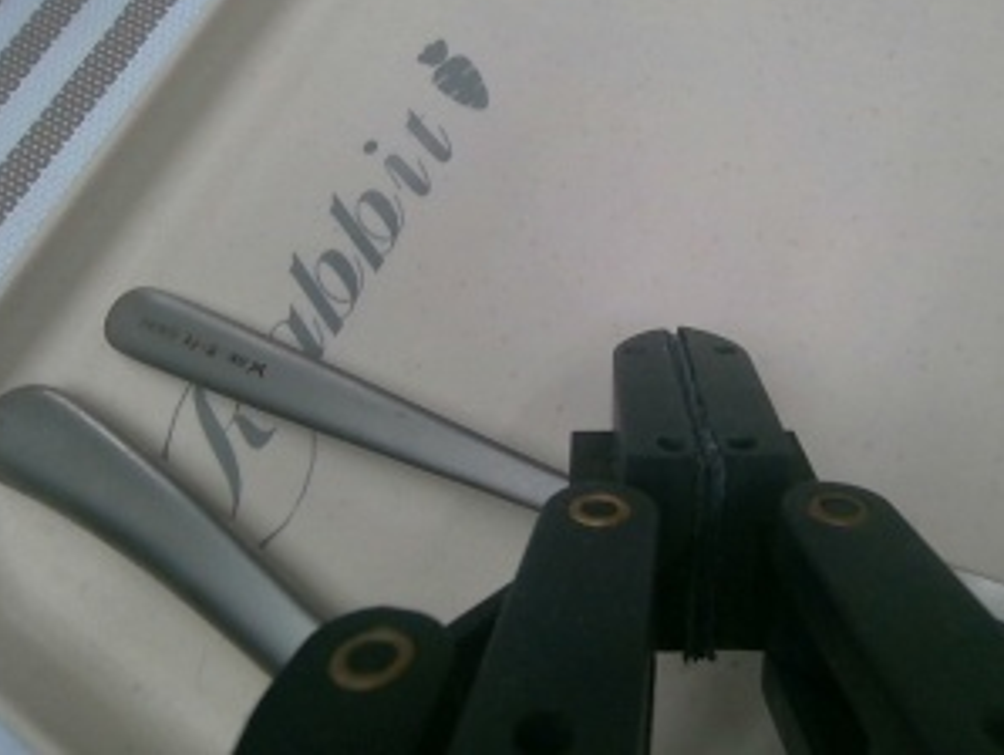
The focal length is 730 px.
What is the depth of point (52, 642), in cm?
11.6
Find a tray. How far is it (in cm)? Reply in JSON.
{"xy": [911, 163], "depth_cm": 12.0}
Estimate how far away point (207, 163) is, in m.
0.14
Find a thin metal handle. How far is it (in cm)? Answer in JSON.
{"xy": [48, 449], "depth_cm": 12.4}
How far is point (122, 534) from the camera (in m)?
0.12
